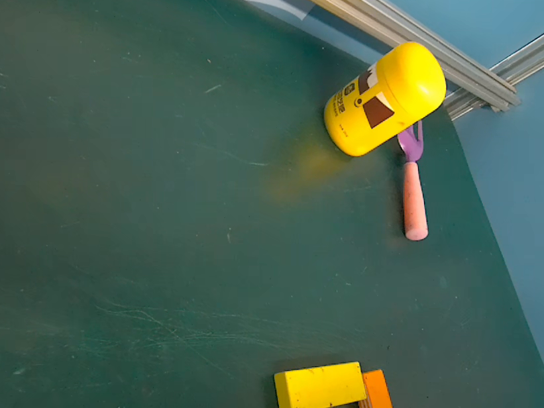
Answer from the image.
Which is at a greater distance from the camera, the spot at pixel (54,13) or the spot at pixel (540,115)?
spot at pixel (540,115)
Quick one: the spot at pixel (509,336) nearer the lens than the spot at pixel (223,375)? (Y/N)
N
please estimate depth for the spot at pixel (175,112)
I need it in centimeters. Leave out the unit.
34.9
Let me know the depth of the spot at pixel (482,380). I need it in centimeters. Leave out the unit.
52.7
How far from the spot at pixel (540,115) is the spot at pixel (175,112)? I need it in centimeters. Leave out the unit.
60.6
